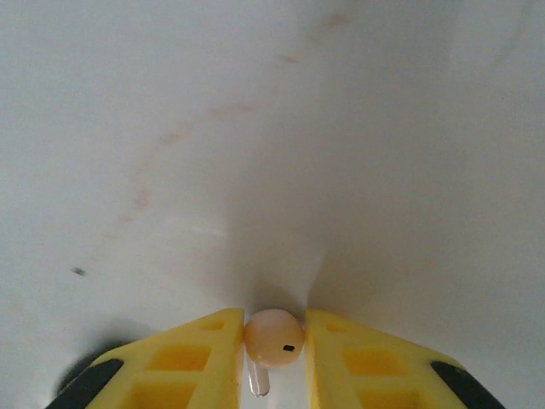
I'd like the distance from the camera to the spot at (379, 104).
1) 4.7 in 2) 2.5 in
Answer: 2
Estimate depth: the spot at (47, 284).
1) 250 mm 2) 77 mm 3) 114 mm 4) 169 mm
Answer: 3
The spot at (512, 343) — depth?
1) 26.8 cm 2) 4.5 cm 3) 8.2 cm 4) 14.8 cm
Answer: 3
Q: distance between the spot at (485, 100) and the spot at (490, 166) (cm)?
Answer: 1.3 cm.
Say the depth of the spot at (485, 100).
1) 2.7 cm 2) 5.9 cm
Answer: 2
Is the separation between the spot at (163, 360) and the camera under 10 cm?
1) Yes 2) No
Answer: 1
